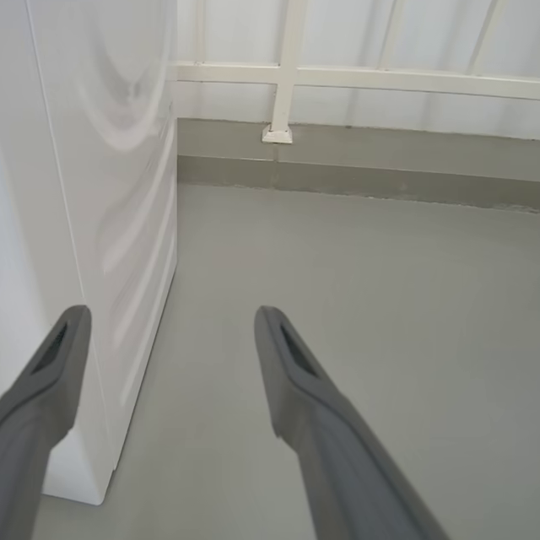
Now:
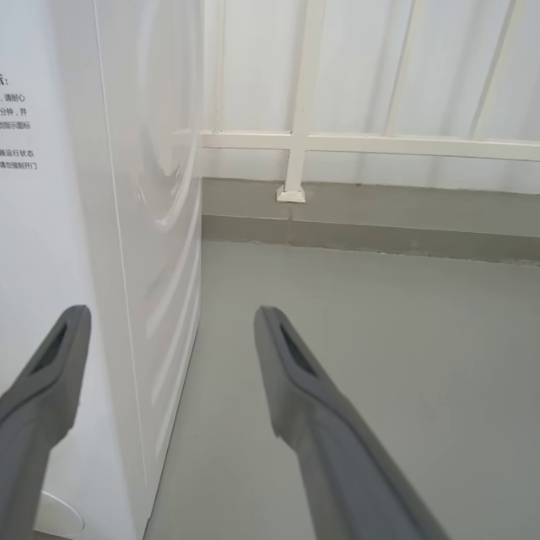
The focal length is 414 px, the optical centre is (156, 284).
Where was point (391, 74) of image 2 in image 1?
[388, 1]
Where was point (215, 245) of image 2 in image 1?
[194, 189]
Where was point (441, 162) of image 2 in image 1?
[436, 102]
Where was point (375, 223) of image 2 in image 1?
[365, 165]
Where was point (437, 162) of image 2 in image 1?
[432, 102]
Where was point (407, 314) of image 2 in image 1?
[393, 259]
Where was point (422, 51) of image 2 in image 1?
out of view
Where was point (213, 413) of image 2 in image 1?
[187, 361]
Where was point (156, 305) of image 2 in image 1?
[115, 236]
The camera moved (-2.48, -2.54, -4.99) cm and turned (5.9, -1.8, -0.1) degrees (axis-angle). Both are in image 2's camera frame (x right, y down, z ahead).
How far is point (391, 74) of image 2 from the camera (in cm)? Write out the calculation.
Match in image 1: (388, 1)
Lens distortion: too large to triangulate
Estimated depth ≈ 103.3 cm
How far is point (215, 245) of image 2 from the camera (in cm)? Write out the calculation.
Match in image 1: (194, 189)
Lens distortion: small
Without the rotation = (194, 189) rotated by (-5.9, 1.8, 0.1) degrees = (206, 233)
Parallax in y = 233 − 245 = -12 px
Pixels from centre = 233 − 284 = -51 px
Depth = (focal length × move down − pixels from centre × move ahead) / parallax = (414 × (-2.54) − (-51) × (-4.99)) / (-12) = (-1051.56 − 254.49) / (-12) = -1306.05 / (-12) = 108.8 cm
